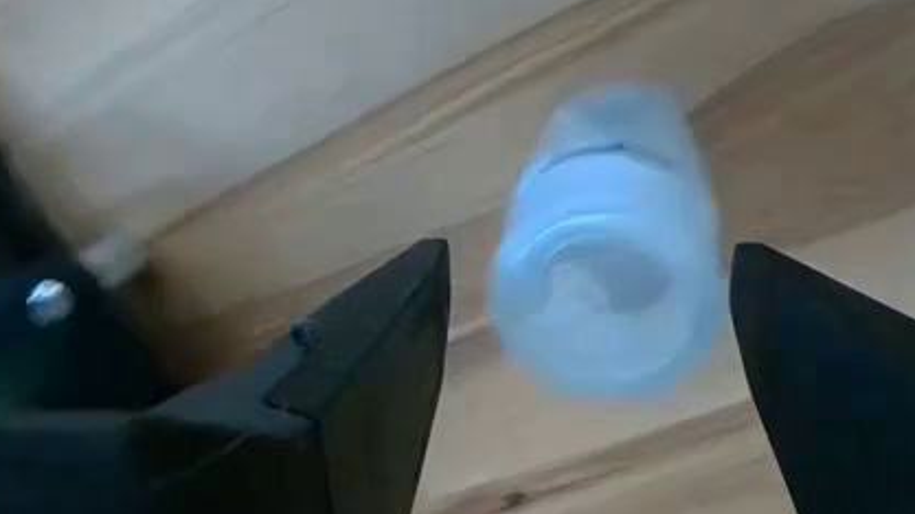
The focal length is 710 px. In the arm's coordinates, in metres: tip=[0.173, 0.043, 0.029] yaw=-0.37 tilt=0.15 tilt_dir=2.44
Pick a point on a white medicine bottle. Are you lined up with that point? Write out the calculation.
White medicine bottle: at (602, 247)
Where the gripper would land: (605, 276)
Error right in the picture ~ -0.001 m
Error up in the picture ~ 0.008 m
Picture right, in the arm's axes = (cos(yaw), sin(yaw)) = (cos(-0.37), sin(-0.37)) = (0.932, -0.362)
Picture up, in the arm's axes = (-sin(yaw), cos(yaw)) = (0.362, 0.932)
Move = error right * picture right + error up * picture up = -0.001 * (0.932, -0.362) + 0.008 * (0.362, 0.932) = (0.002, 0.008) m
Target = tip + move = (0.173, 0.043) + (0.002, 0.008) = (0.175, 0.051) m
Distance to move = sqrt(0.002**2 + 0.008**2) = 0.008 m
Lined up (within 0.02 m)? 0.008 < 0.02, so yes
